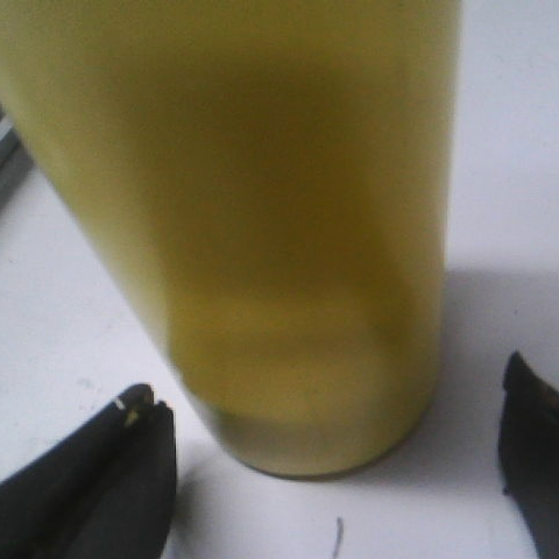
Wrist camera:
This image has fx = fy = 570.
Relative to my gripper, is the cup at pixel (246,151) on the left or the right?
=> left
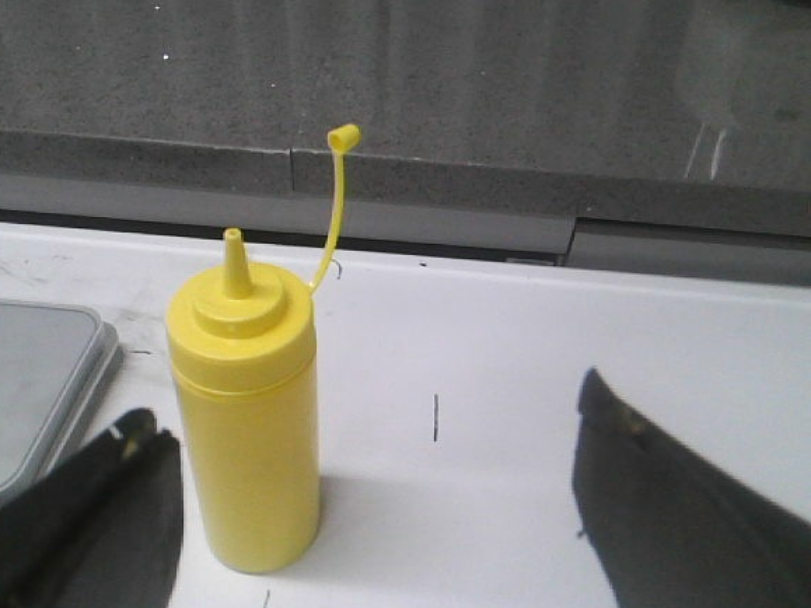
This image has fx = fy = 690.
Relative to my gripper, is the bottle at pixel (240,321) on the left or the right?
=> left
